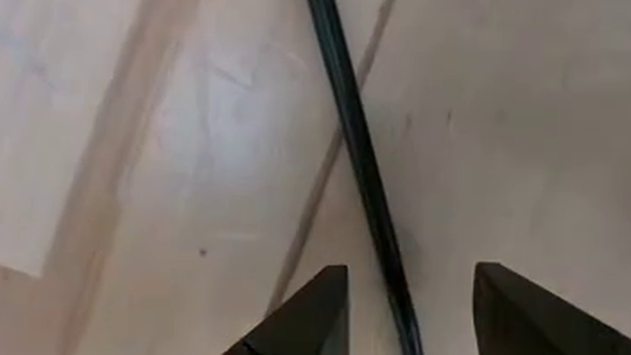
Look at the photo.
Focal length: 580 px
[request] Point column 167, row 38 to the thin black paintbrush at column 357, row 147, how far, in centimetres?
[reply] Around 4.5 cm.
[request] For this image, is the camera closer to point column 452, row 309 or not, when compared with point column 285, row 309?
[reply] Nope.
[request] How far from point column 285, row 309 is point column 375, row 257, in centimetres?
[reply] Around 4.4 cm.
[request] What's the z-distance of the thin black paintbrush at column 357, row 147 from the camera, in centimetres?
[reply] Around 12.3 cm.
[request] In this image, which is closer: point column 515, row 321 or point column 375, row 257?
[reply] Point column 515, row 321.
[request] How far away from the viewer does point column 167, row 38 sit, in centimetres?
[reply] Around 12.5 cm.
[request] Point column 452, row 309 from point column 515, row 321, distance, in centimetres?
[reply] Around 4.5 cm.
